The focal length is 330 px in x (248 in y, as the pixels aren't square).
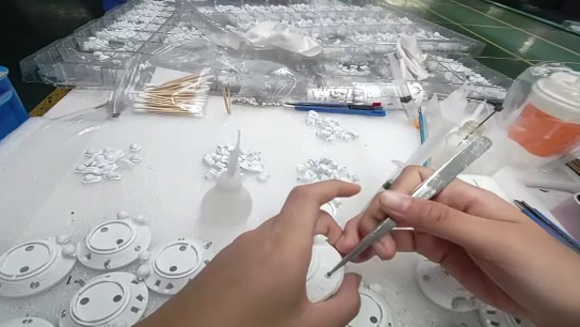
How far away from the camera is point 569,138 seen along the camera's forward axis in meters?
0.31

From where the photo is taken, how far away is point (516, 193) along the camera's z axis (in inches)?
12.74

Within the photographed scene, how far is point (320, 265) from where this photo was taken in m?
0.18

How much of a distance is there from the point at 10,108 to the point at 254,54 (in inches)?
11.19

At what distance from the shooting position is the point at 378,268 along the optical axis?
0.25 meters

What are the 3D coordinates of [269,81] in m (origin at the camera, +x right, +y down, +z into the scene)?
(-0.024, -0.130, 0.385)

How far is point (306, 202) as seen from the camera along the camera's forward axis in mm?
175

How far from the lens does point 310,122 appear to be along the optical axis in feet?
1.24

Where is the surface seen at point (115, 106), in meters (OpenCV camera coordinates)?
(-0.189, -0.082, 0.351)

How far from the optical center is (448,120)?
13.80 inches

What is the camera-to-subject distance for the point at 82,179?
0.27 metres

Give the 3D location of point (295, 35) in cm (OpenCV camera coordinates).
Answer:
(0.8, -21.3, 39.7)

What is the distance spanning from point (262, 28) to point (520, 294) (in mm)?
462

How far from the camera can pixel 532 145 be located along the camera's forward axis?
1.097 feet

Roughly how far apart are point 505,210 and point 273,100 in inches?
11.39
